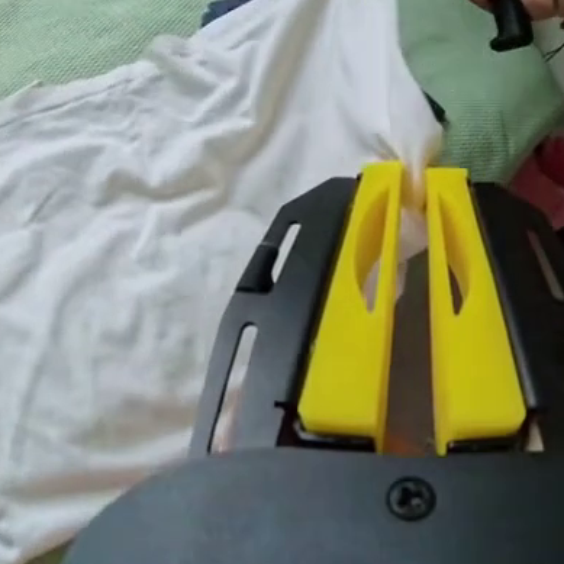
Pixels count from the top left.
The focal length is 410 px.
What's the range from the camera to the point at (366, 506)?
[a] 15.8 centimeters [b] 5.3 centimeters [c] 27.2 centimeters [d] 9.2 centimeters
b
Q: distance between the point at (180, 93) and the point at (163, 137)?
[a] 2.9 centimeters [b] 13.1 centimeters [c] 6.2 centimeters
c
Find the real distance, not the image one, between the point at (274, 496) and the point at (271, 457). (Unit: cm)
0.6 centimeters
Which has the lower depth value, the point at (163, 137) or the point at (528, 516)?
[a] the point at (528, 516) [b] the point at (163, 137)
a
